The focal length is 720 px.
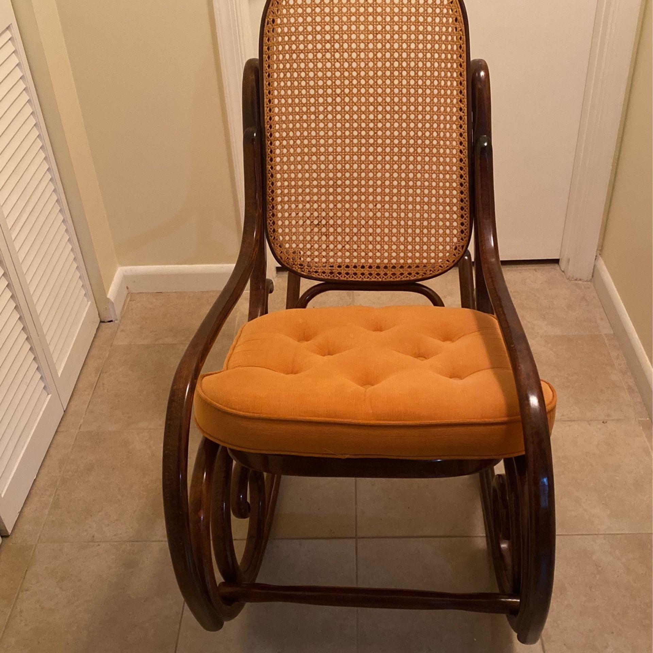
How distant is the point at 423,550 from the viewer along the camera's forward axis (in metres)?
1.43

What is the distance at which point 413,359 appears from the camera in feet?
3.88

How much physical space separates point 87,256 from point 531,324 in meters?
1.21

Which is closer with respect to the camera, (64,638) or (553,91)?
(64,638)

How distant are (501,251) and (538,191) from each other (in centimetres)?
22

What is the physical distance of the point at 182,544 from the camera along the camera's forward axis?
1.01 meters

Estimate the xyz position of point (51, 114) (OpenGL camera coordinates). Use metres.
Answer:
(-0.66, 0.51, -1.73)

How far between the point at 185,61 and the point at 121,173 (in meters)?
0.36

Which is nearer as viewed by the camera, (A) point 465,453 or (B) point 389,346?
(A) point 465,453

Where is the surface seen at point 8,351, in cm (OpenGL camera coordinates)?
(-66, -5, -150)

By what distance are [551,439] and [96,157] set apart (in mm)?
1380

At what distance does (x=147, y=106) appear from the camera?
6.18 feet

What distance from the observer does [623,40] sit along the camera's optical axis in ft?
5.79

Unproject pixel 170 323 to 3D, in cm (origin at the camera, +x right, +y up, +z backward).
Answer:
(-44, 1, -205)

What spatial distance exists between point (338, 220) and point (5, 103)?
754 mm

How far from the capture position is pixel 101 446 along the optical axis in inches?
66.2

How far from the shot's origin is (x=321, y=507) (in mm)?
1530

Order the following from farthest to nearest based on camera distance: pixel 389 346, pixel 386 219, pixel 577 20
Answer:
pixel 577 20, pixel 386 219, pixel 389 346

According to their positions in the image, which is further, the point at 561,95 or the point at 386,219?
the point at 561,95

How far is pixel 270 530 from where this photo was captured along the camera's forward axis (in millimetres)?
1477

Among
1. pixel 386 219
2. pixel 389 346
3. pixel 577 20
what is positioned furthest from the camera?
pixel 577 20

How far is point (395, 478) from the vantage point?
1243mm

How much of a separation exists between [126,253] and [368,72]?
3.46 feet
